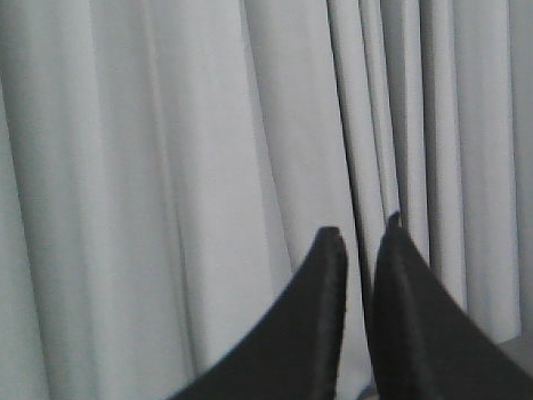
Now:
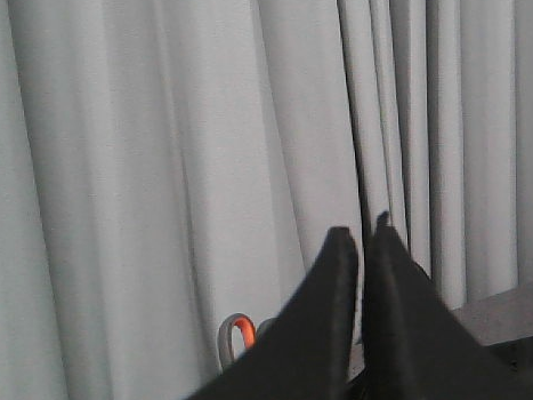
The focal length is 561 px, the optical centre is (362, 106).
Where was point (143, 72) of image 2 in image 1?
[140, 132]
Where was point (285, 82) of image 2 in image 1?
[283, 135]
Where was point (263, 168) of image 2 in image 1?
[261, 225]
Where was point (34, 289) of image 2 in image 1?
[29, 359]
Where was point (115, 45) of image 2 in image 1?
[113, 106]
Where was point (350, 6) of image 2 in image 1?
[348, 57]
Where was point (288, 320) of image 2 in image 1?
on the gripper
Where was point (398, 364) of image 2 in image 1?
on the gripper
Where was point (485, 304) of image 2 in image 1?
hidden
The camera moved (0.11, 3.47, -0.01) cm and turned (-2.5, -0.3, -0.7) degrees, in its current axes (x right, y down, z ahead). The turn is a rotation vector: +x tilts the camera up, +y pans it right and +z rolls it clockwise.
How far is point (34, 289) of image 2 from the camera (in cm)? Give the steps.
In image 1: (29, 359)
Lens distortion: small
Without the rotation = (29, 359) rotated by (2.5, 0.3, 0.7) degrees = (36, 325)
Shift in y = 325 - 289 = 36 px
Pixels from centre = 325 - 106 = 219 px
Depth = (focal length * move down - pixels from centre * move ahead) / shift = (561 * 3.47 - 219 * (-0.01)) / 36 = (1946.67 - (-2.19)) / 36 = 1948.86 / 36 = 54.1 cm
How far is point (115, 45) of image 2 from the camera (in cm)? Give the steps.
In image 1: (113, 106)
Lens distortion: small
Without the rotation = (113, 106) rotated by (2.5, 0.3, 0.7) degrees = (116, 79)
Shift in y = 79 - 45 = 34 px
Pixels from centre = 79 - 106 = -27 px
Depth = (focal length * move down - pixels from centre * move ahead) / shift = (561 * 3.47 - (-27) * (-0.01)) / 34 = (1946.67 - 0.27) / 34 = 1946.4 / 34 = 57.2 cm
